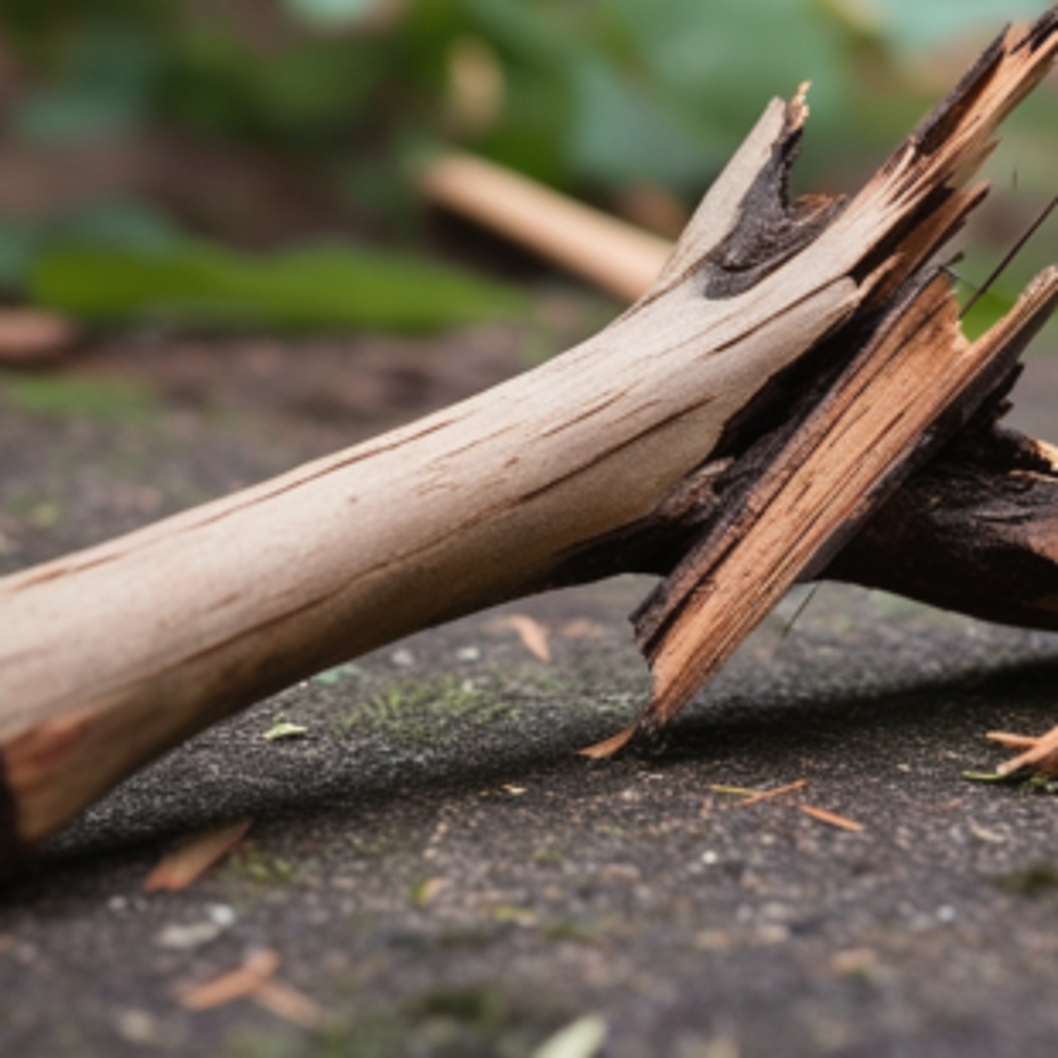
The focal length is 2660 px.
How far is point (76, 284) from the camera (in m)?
0.629
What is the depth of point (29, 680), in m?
0.314
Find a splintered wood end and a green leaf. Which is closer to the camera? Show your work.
Splintered wood end: pixel (827, 479), depth: about 35.4 cm
Green leaf: pixel (264, 288), depth: about 63.8 cm
Comparison: 35.4 < 63.8
Answer: splintered wood end
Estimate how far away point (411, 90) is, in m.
0.805
